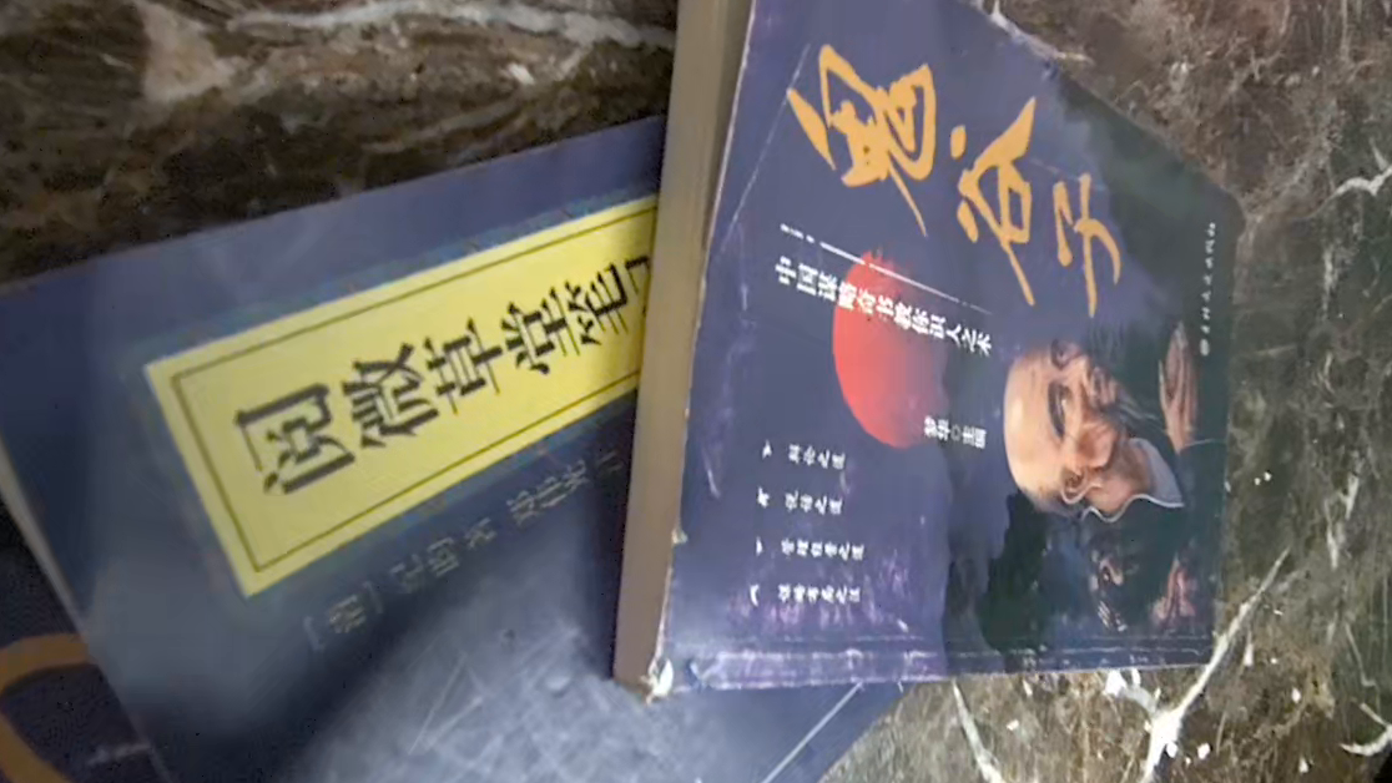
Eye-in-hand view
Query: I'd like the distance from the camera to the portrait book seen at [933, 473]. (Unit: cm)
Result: 18.8 cm.
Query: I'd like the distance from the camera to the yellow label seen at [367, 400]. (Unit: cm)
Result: 12.0 cm.
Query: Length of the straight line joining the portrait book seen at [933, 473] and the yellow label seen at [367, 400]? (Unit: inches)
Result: 4.5 in.
